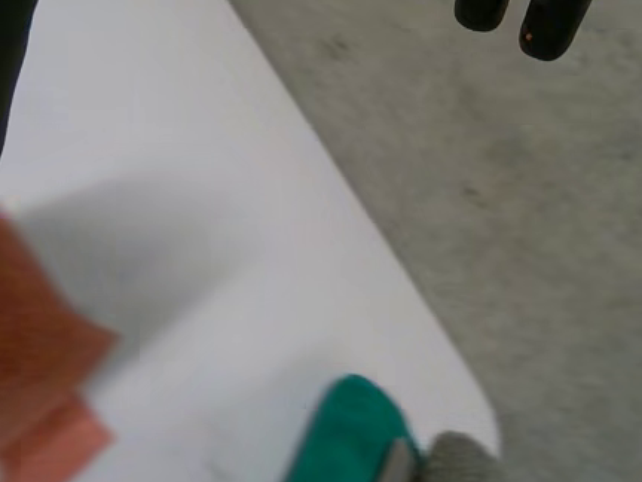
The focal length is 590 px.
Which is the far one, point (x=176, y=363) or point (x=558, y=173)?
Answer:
point (x=558, y=173)
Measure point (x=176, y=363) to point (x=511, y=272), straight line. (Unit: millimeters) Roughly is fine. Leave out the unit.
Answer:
414
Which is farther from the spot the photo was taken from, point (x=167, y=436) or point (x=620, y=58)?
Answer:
point (x=620, y=58)
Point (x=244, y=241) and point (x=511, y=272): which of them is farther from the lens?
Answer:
point (x=511, y=272)
